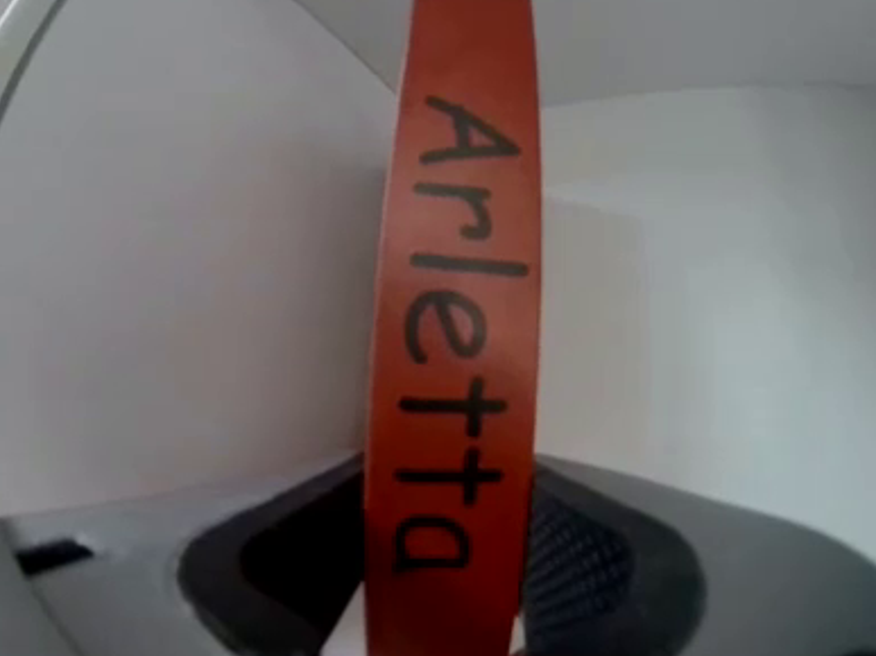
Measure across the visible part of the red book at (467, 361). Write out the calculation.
True size: about 4.0 cm
Edge pixels: (372, 357), (537, 365)
Size in pixels = sqrt((537 - 372)^2 + (365 - 357)^2) = 165 px
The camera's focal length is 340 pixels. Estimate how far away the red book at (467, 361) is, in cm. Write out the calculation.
Distance from the camera = focal length * true size / size in pixels = 340 * 4.0 / 165 = 8.2 cm
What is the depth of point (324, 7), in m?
0.137
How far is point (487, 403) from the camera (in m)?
0.080
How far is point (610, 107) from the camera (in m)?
0.199
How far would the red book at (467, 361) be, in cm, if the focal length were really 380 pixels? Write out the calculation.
Distance from the camera = focal length * true size / size in pixels = 380 * 4.0 / 165 = 9.2 cm
